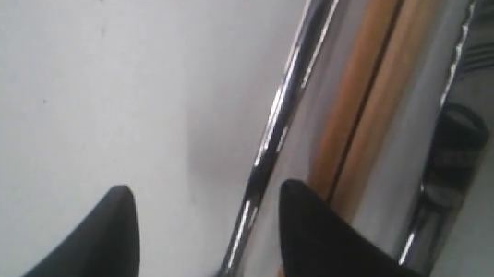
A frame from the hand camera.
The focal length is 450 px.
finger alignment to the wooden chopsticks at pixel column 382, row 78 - Right: 4.8 centimetres, then up: 4.2 centimetres
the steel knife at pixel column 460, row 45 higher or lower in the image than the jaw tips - Higher
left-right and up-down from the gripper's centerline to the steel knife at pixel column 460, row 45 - Right: 6.3 centimetres, then up: 5.2 centimetres
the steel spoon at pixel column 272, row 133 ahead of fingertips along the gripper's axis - 2.5 centimetres
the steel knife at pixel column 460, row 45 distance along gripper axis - 1.1 centimetres
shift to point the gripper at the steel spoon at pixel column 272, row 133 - Right: 2.1 centimetres, then up: 2.4 centimetres
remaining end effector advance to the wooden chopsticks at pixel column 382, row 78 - 1.7 centimetres
